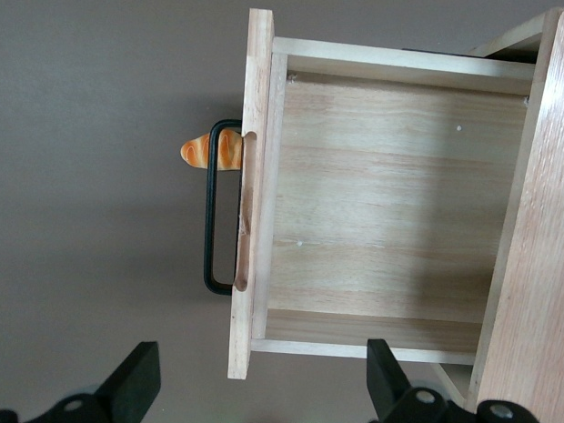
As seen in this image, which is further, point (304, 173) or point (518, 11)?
point (518, 11)

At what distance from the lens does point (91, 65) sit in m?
0.556

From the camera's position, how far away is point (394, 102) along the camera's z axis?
0.361 metres

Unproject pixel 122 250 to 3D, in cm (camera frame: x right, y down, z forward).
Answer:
(-27.6, 6.8, 61.3)

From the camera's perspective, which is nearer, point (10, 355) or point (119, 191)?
point (119, 191)

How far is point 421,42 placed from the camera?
55.0 centimetres

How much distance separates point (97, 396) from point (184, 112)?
0.518 m

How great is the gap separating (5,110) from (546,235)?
733 millimetres

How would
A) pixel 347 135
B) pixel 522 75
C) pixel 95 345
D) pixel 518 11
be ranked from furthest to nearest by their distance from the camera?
pixel 95 345
pixel 518 11
pixel 347 135
pixel 522 75

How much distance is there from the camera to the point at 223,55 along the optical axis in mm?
554

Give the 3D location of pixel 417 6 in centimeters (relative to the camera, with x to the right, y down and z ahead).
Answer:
(20.8, -31.5, 54.1)

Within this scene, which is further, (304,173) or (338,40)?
(338,40)

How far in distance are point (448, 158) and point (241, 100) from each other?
333 mm

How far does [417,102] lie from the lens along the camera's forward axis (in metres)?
0.361

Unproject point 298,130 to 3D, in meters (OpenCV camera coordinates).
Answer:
(0.018, -0.084, 0.367)

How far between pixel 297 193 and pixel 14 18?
0.525 m

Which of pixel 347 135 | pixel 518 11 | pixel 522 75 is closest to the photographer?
pixel 522 75

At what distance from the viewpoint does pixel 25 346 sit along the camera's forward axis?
2.111 ft

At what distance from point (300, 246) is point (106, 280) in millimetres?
410

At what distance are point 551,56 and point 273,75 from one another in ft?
0.662

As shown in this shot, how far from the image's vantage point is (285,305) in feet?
1.333

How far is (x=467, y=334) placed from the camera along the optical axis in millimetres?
385

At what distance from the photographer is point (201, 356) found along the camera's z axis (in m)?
0.650
